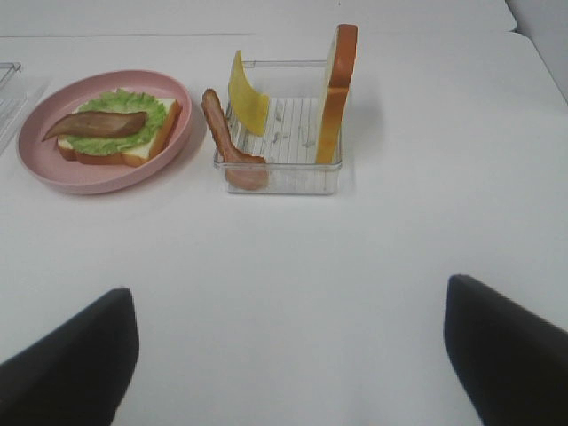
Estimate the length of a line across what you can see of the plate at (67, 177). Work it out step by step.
Real span ≈ 20.1 cm
Opposite edges: (21, 160), (190, 104)
Span in the image = √((190 - 21)² + (160 - 104)²) = 178 px
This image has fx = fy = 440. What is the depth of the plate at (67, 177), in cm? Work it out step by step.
Depth = focal length × real span / span in the image = 440 × 20.1 / 178 = 49.7 cm
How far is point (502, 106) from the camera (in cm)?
55.3
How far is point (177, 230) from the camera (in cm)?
45.8
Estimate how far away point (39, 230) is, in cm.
47.0
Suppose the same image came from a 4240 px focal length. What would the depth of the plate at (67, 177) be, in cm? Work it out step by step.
Depth = focal length × real span / span in the image = 4240 × 20.1 / 178 = 478.8 cm
